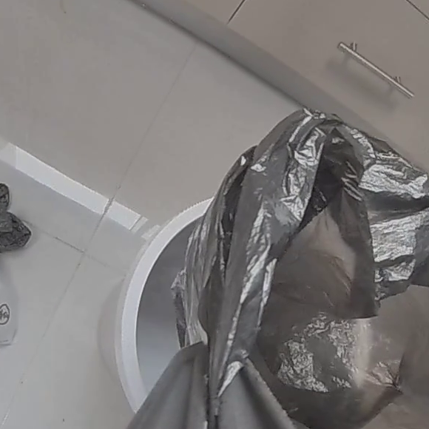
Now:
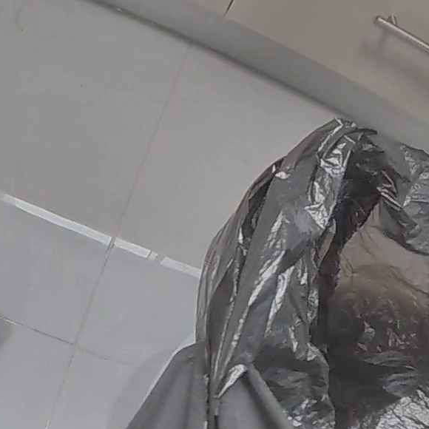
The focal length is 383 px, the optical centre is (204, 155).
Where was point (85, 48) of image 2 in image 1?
[113, 33]
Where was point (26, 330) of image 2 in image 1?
[50, 237]
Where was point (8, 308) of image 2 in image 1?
[38, 219]
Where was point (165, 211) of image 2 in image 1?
[161, 166]
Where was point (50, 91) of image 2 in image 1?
[84, 64]
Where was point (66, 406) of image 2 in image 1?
[72, 296]
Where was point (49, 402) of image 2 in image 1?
[59, 291]
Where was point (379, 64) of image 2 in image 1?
[342, 78]
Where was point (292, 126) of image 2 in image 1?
[269, 117]
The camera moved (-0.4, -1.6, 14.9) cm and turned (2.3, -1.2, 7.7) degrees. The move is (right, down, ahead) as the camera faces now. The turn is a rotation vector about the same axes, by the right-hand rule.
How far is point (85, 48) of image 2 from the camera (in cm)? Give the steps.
In image 1: (113, 33)
Lens distortion: too large to triangulate
Depth ~ 52.1 cm
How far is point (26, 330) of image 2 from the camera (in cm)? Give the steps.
In image 1: (50, 237)
Lens distortion: too large to triangulate
Depth ~ 33.0 cm
